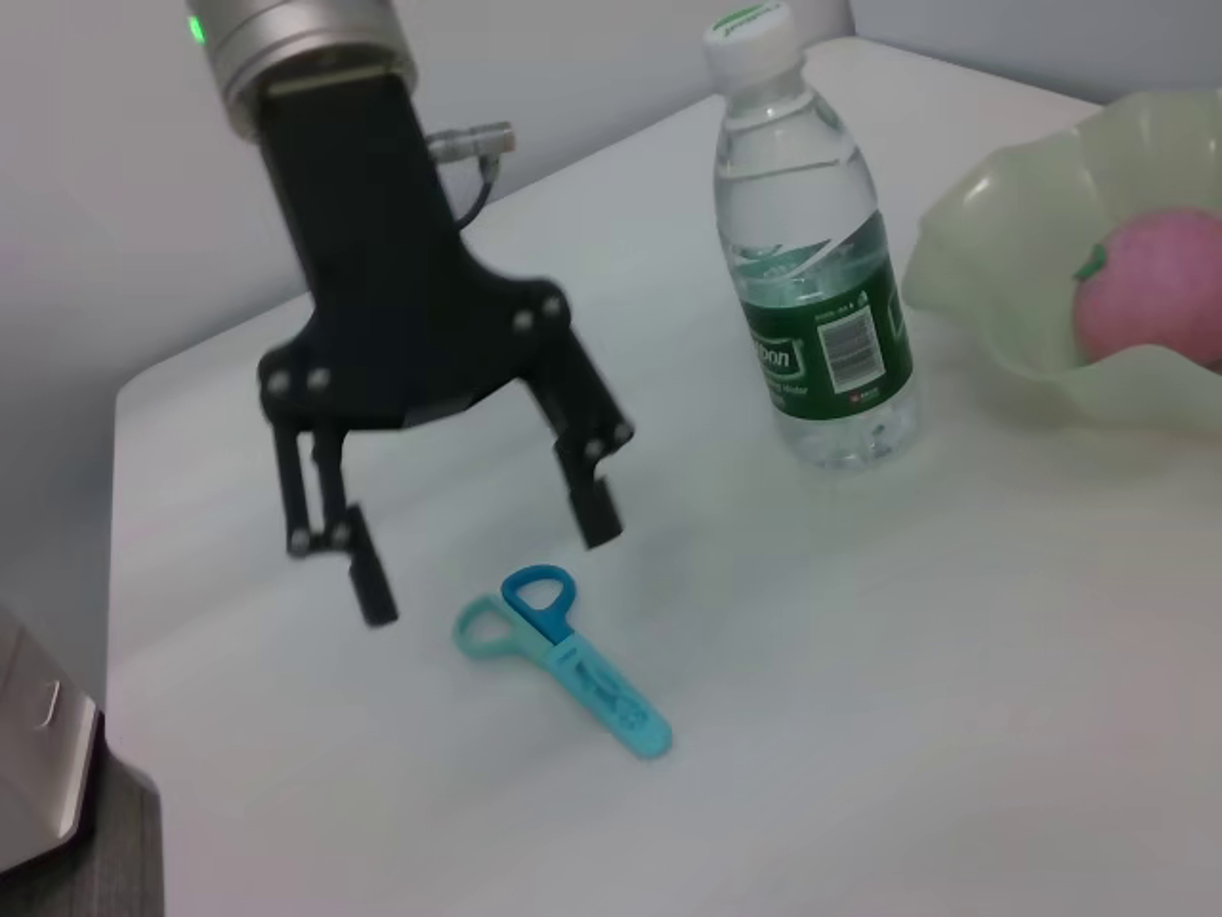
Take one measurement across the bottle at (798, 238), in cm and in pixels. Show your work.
Physical size: about 5.8 cm
Edge pixels: (726, 257), (881, 218)
Apparent size = sqrt((881 - 726)^2 + (257 - 218)^2) = 160 px
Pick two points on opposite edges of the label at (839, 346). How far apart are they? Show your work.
Physical size: about 5.7 cm
Edge pixels: (761, 370), (906, 326)
Apparent size = sqrt((906 - 761)^2 + (370 - 326)^2) = 152 px
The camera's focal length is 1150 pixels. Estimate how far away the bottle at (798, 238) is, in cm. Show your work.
Distance from the camera = focal length * physical size / apparent size = 1150 * 5.8 / 160 = 41.7 cm
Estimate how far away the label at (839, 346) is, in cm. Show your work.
Distance from the camera = focal length * physical size / apparent size = 1150 * 5.7 / 152 = 43.1 cm
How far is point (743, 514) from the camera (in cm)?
46.9
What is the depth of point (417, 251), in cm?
32.2
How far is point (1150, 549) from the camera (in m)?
0.386
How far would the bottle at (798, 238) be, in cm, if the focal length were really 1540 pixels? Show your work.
Distance from the camera = focal length * physical size / apparent size = 1540 * 5.8 / 160 = 55.8 cm
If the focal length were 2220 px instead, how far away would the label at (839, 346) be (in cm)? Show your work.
Distance from the camera = focal length * physical size / apparent size = 2220 * 5.7 / 152 = 83.2 cm
